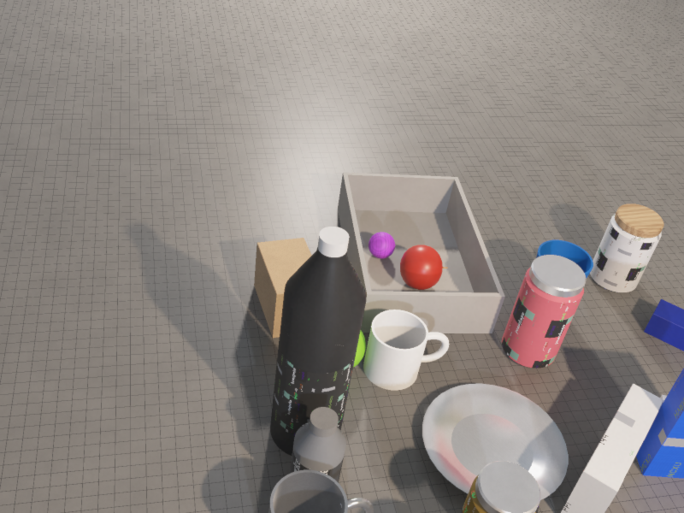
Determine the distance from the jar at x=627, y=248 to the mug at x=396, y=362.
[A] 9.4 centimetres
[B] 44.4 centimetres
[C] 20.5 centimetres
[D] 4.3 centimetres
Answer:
[B] 44.4 centimetres
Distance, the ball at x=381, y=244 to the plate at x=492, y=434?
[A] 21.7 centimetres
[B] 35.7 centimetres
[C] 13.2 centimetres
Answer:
[B] 35.7 centimetres
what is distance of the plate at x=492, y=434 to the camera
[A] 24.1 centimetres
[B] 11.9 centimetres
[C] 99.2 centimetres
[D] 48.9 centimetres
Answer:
[C] 99.2 centimetres
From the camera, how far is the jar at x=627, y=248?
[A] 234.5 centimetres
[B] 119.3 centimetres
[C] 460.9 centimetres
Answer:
[B] 119.3 centimetres
